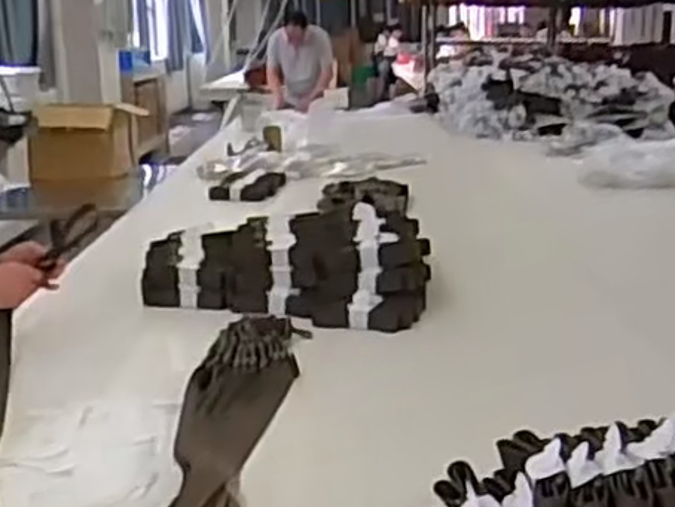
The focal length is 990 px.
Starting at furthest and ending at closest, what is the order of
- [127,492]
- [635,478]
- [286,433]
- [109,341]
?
[109,341]
[286,433]
[127,492]
[635,478]

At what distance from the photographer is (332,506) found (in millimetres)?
1202

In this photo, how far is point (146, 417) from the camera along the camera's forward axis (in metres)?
1.467

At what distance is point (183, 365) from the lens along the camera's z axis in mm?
1704

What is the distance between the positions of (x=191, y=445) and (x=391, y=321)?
690 millimetres

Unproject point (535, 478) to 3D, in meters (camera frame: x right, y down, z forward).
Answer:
(0.204, 0.231, 0.994)

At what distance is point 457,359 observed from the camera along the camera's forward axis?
1.807 meters

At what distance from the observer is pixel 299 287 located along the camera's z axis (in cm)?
203.4

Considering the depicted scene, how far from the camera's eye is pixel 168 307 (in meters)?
2.117

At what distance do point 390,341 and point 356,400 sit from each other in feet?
1.049

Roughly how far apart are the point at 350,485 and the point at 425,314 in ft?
2.698

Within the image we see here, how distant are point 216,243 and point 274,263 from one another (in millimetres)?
239

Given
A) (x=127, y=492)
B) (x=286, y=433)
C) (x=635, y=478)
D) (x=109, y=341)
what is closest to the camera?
(x=635, y=478)

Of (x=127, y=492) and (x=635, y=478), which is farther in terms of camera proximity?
(x=127, y=492)

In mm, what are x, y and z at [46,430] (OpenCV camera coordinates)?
(-411, 253, 1436)

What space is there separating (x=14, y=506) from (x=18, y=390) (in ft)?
1.415

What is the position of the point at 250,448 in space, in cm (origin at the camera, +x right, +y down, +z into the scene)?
(-12.0, 27.2, 138.2)

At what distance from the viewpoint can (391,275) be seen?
200.0 cm

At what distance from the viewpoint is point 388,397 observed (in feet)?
5.177

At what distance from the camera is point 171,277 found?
214.5cm

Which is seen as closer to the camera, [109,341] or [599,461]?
[599,461]

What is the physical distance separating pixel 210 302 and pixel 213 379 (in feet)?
1.806

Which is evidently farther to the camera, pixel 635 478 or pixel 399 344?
pixel 399 344
